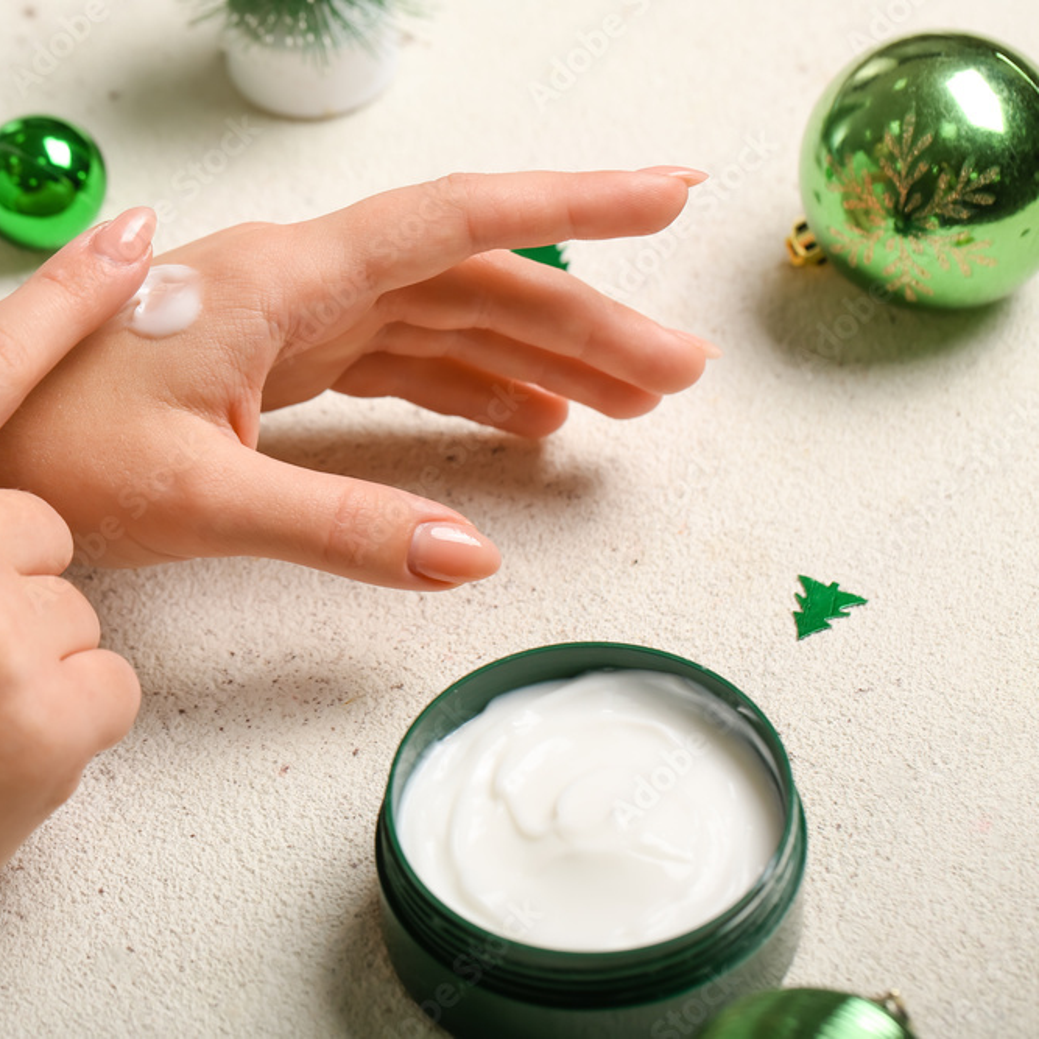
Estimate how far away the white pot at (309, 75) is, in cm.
75.0
